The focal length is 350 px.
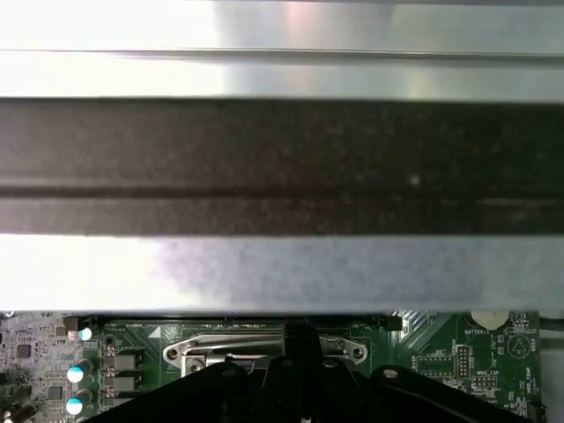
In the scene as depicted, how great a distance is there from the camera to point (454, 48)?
21.4 cm

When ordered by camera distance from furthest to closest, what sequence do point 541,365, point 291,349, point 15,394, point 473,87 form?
point 473,87 → point 541,365 → point 15,394 → point 291,349

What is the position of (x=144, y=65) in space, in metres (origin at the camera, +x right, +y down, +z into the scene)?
(-0.083, -0.093, 0.212)

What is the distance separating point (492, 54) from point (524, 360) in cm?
17.9

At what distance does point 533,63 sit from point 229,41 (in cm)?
18.8

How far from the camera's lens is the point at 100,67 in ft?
0.690

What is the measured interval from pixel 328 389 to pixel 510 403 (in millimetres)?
143

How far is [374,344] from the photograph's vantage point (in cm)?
17.8

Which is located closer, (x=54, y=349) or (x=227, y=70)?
(x=54, y=349)

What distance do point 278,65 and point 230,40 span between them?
0.033m

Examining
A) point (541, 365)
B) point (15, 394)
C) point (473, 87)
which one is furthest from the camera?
point (473, 87)

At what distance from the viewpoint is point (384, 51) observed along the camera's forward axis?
0.215m

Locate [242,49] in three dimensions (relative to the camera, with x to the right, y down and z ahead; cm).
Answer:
(-2.3, -10.3, 21.3)

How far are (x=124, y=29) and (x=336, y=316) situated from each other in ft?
0.682

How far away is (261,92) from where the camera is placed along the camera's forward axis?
8.41 inches

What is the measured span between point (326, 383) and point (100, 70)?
0.215m

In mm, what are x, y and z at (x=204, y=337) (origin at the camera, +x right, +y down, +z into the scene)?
(-38, 60, 175)

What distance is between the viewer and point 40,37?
20.8 cm

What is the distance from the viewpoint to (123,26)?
0.687 feet

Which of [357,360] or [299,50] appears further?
[299,50]

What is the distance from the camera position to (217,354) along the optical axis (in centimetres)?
17.2

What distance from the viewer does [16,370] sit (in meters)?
0.174

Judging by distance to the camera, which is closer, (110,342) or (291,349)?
(291,349)
